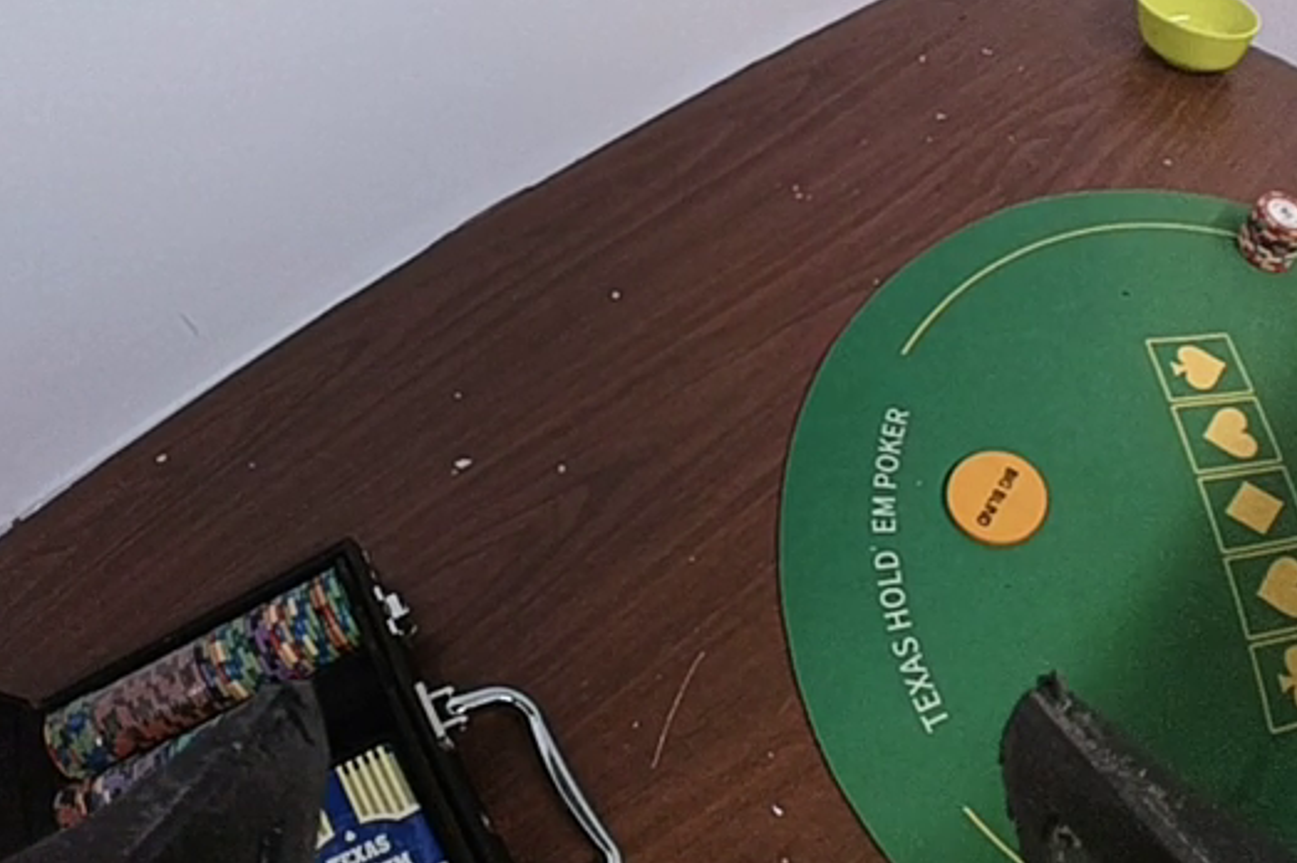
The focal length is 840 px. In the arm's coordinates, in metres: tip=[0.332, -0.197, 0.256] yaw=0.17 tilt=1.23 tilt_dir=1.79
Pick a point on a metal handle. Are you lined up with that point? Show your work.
Metal handle: at (554, 765)
Going straight down, the gripper lands: below the picture
Error right in the picture ≈ -0.083 m
Error up in the picture ≈ 0.059 m
Picture right, in the arm's axes = (cos(yaw), sin(yaw)) = (cos(0.17), sin(0.17)) = (0.986, 0.169)
Picture up, in the arm's axes = (-sin(yaw), cos(yaw)) = (-0.169, 0.986)
Move = error right × picture right + error up × picture up = -0.083 × (0.986, 0.169) + 0.059 × (-0.169, 0.986) = (-0.092, 0.044) m
Target = tip + move = (0.332, -0.197) + (-0.092, 0.044) = (0.240, -0.153) m
Length of the move = √((-0.092)² + 0.044²) = 0.102 m
Lined up (within 0.02 m)? 0.102 ≥ 0.02, so no
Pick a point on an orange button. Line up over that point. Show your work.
Orange button: at (998, 494)
Going straight down, the gripper lands: below the picture
Error right in the picture ≈ 0.120 m
Error up in the picture ≈ 0.171 m
Picture right, in the arm's axes = (cos(yaw), sin(yaw)) = (cos(0.17), sin(0.17)) = (0.986, 0.169)
Picture up, in the arm's axes = (-sin(yaw), cos(yaw)) = (-0.169, 0.986)
Move = error right × picture right + error up × picture up = 0.120 × (0.986, 0.169) + 0.171 × (-0.169, 0.986) = (0.089, 0.189) m
Target = tip + move = (0.332, -0.197) + (0.089, 0.189) = (0.421, -0.008) m
Length of the move = √(0.089² + 0.189²) = 0.209 m
Lined up before moving (within 0.02 m)? 0.209 ≥ 0.02, so no
